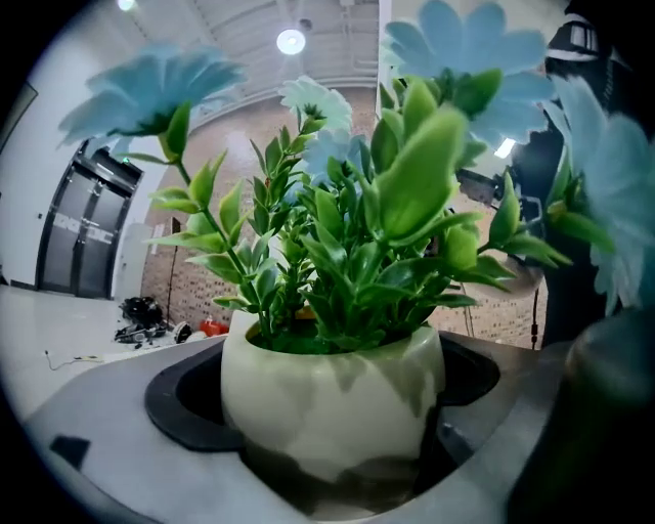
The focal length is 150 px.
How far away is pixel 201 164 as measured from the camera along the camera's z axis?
232.6cm

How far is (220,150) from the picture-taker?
2315 mm

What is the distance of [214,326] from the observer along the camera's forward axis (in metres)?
1.551

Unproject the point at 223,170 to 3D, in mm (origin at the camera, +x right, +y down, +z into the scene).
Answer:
(-1869, -1587, 2158)

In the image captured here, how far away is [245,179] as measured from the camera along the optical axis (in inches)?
79.88

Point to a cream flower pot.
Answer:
[334,400]

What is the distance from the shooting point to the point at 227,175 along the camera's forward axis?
2.113 m

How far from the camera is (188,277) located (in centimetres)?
181.6

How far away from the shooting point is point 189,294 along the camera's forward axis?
1761 mm

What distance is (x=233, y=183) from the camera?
204.8 cm

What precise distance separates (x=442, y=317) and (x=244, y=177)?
321.6cm

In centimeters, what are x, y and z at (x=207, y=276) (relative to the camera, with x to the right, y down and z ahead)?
(-167.9, 21.3, 177.7)
